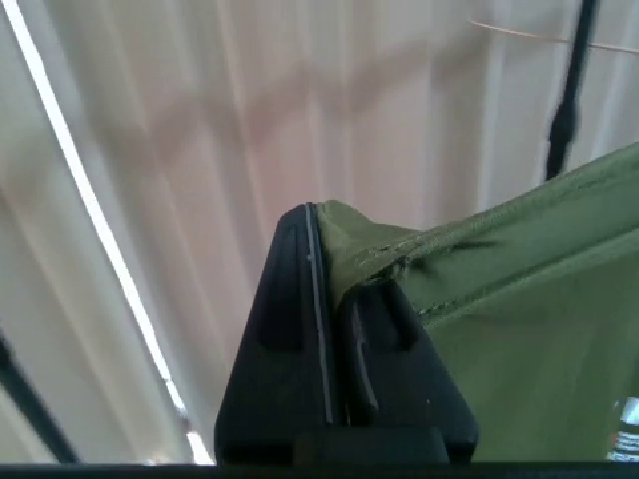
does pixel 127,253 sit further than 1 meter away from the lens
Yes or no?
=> no
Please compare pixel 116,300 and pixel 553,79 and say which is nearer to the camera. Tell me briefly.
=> Pixel 116,300, by the look of it.
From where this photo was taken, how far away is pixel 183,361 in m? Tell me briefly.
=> Somewhere near 0.780 meters.
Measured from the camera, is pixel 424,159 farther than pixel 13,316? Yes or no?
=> yes
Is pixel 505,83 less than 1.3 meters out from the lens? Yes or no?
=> yes
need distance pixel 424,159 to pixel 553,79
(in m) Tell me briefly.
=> That's roughly 0.317 meters.
